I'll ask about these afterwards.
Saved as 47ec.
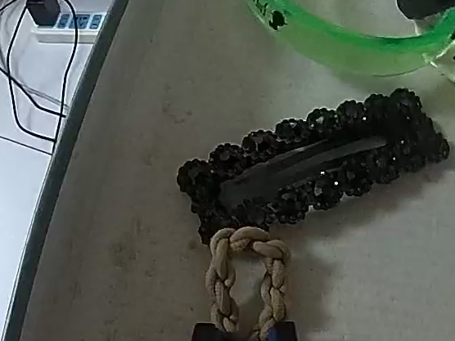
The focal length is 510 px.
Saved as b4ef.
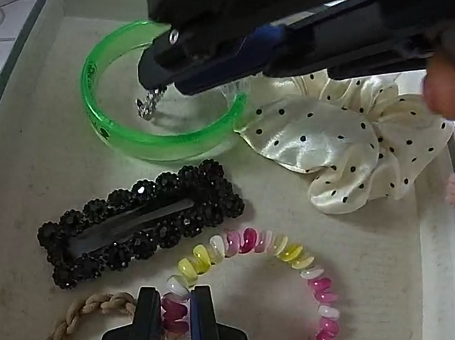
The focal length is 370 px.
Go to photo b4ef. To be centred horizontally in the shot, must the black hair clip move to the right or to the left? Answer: right
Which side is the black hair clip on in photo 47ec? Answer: right
